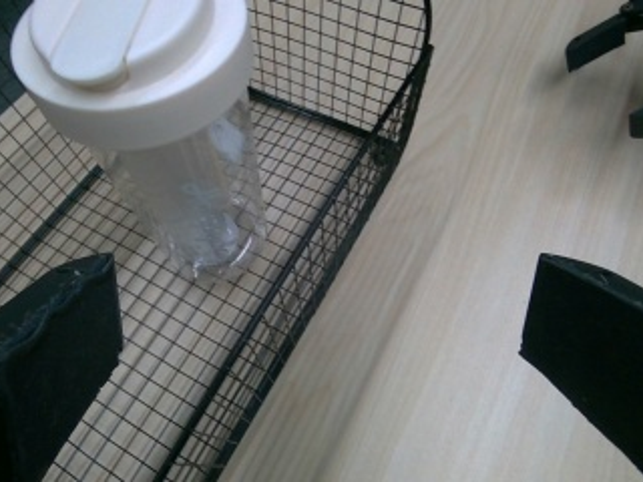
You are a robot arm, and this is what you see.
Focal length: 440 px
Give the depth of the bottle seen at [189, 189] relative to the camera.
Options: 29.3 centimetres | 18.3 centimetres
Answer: 18.3 centimetres
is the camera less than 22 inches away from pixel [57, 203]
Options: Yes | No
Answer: Yes
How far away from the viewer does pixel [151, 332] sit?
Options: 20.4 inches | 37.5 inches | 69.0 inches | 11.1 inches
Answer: 11.1 inches
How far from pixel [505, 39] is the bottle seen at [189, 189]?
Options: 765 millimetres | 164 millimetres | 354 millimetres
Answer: 354 millimetres
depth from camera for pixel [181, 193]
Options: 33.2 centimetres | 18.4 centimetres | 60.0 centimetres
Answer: 18.4 centimetres
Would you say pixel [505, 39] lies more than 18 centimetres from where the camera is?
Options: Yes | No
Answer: Yes
